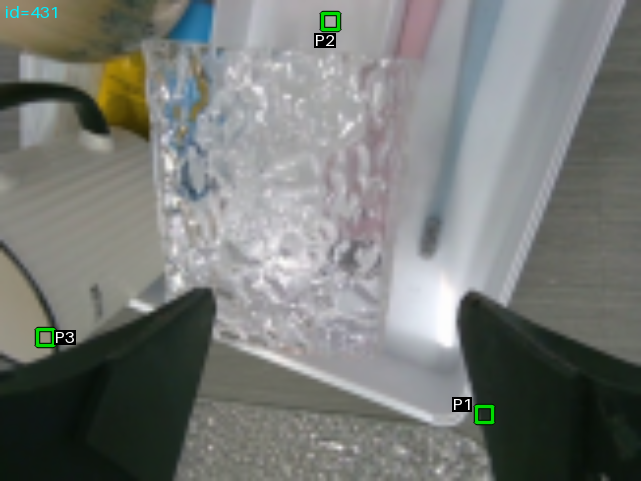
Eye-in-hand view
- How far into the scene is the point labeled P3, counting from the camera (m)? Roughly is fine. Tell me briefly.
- The camera is 0.18m from the point labeled P3.
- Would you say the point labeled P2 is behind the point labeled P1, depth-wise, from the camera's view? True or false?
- true
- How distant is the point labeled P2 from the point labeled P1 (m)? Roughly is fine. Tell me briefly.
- Around 0.19m, point to point.
